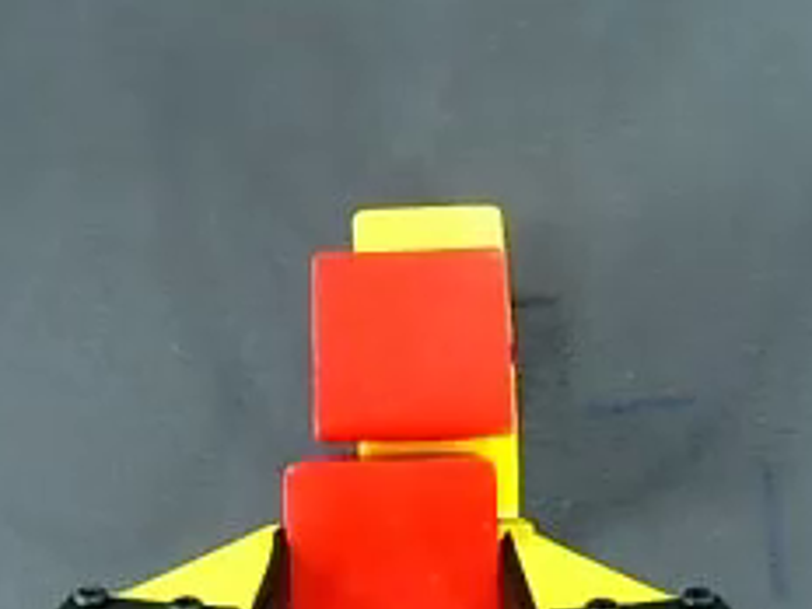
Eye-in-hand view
<question>When the placed red cube near (393, 537) is moved to the top red cube near (411, 327), is the motion up or down in the image?</question>
<answer>up</answer>
<question>Looking at the gripper camera image, is the top red cube near (411, 327) wider than 3 inches? Reply YES or NO.</question>
<answer>NO</answer>
